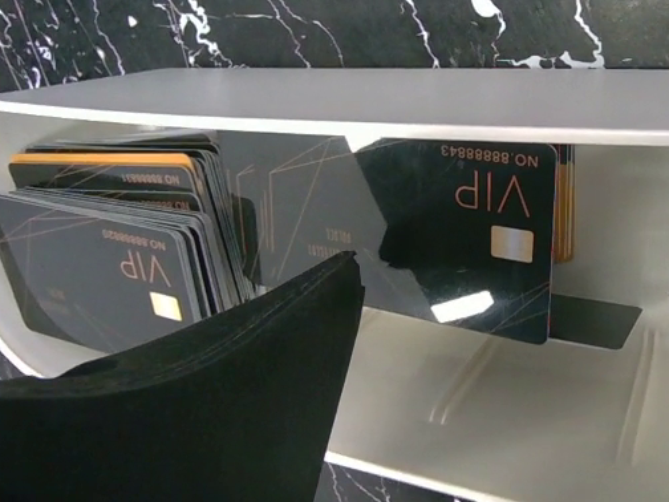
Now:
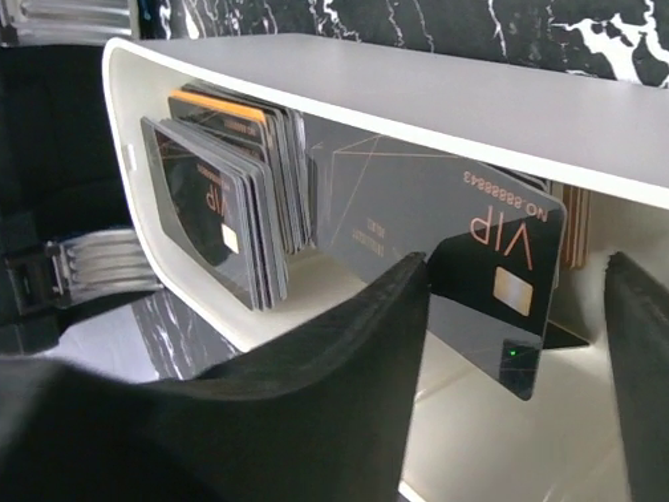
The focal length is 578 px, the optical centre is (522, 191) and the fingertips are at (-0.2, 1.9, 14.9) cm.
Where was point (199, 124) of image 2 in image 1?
[73, 188]
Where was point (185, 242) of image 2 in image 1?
[82, 330]
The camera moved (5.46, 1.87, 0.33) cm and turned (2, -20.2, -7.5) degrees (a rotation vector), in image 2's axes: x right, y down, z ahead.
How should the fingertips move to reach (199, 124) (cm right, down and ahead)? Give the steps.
Same point in image 1: (73, 188)
Lens distortion: small
Without the rotation = (73, 188) rotated by (-2, 20.2, 7.5) degrees = (340, 170)
Parallax in x = 340 - 199 = 141 px
Pixels from centre = 340 - 522 = -182 px
Depth = (focal length * move right - pixels from centre * move ahead) / parallax = (578 * 5.46 - (-182) * 0.33) / 141 = (3155.88 - (-60.06)) / 141 = 3215.94 / 141 = 22.8 cm
Right of the camera: about -12.9 cm
Down from the camera: about -2.7 cm
Offset = (right, down, depth) - fingertips = (-12.9, -2.7, 22.8) - (-0.2, 1.9, 14.9) = (-12.7, -4.6, 7.9) cm
Is that point where the fingertips would close? no
